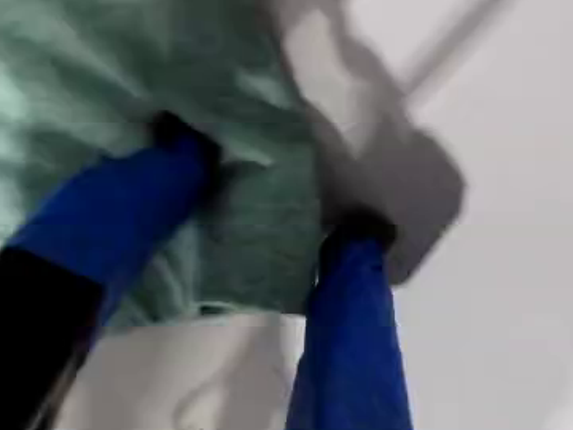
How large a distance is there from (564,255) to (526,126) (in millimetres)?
36

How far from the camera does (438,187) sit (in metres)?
0.184

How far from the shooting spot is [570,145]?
0.564 ft

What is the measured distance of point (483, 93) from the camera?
0.170 meters

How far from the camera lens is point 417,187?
18.5cm

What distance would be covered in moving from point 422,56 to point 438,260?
0.175 feet

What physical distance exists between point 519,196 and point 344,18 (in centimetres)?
5.8

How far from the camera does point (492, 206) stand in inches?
7.25

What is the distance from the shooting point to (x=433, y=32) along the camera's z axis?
0.166 metres

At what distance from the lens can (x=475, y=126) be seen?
6.87 inches

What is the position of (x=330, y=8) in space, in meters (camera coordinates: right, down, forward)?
(0.009, -0.043, 0.168)

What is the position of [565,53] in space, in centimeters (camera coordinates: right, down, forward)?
(5.8, -3.3, 16.2)

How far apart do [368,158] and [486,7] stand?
4.3 cm

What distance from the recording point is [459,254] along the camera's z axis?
193mm

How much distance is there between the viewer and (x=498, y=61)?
0.544ft

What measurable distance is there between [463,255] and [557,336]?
35mm

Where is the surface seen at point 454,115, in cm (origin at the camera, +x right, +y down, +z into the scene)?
(3.7, -2.2, 17.4)

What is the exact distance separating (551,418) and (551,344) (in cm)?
2.8
